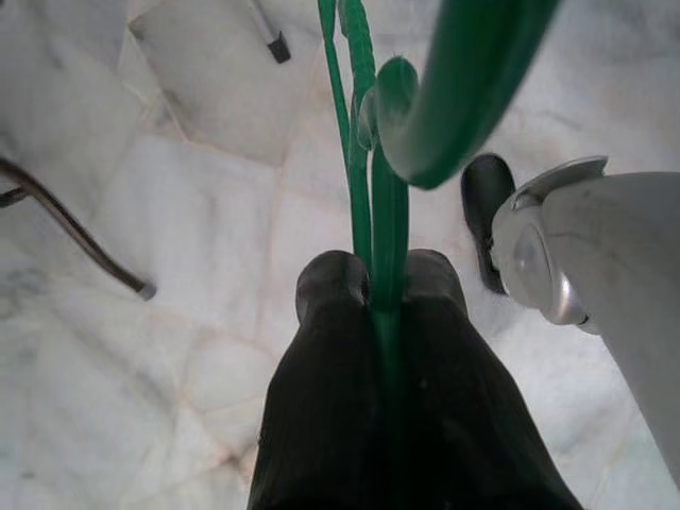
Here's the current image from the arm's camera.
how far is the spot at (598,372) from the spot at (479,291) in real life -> From the spot at (479,291) to the spot at (598,372) it is 20.0 cm.
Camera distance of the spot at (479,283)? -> In camera coordinates, the spot at (479,283) has a depth of 61.2 cm.
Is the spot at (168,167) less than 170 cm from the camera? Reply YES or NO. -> YES.
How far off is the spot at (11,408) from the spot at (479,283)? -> The real-world distance between the spot at (479,283) and the spot at (11,408) is approximately 97.1 cm.
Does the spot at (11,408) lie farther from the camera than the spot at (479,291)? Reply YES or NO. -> YES.
